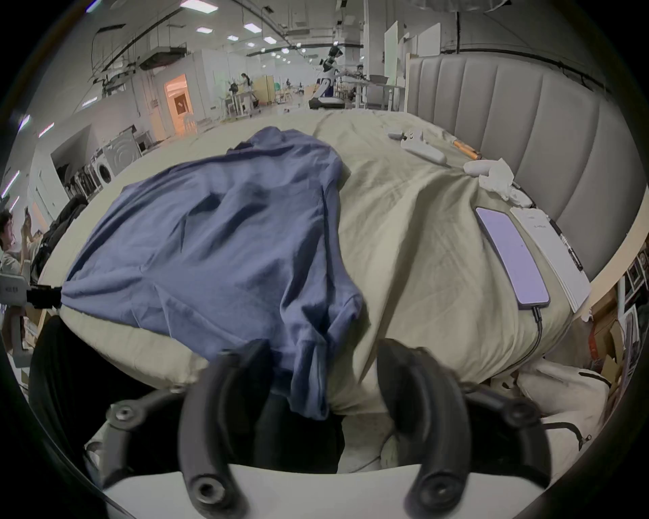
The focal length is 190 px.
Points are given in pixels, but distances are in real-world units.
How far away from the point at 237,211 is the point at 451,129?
2.464ft

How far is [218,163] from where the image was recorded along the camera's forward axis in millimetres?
342

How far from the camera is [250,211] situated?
0.210m

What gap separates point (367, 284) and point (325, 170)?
18.6 cm

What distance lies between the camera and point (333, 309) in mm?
138

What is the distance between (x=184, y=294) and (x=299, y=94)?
7.514m

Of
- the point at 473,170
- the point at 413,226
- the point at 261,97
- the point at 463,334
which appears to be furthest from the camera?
the point at 261,97

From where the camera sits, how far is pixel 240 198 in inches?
8.42

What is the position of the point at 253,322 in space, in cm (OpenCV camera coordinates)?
(-6.9, 6.1, 17.0)

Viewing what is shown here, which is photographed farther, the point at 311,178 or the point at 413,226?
the point at 311,178

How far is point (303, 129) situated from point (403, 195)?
1.374 ft

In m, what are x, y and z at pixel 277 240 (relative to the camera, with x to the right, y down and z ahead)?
(-0.047, -0.018, 0.183)

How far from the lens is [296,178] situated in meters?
0.254

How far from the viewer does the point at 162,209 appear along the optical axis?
0.826 feet

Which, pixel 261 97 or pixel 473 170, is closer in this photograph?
pixel 473 170

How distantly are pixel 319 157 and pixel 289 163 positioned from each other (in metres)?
0.053

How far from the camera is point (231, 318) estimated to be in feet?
0.572

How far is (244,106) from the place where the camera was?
4.313 m

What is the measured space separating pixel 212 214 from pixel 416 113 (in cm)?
99.2

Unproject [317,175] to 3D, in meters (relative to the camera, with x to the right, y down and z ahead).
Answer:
(-0.010, -0.121, 0.258)

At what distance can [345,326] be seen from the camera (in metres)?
0.125

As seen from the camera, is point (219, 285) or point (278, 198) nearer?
point (219, 285)

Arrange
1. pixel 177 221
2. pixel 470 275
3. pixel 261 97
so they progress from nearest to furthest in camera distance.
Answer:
pixel 470 275, pixel 177 221, pixel 261 97
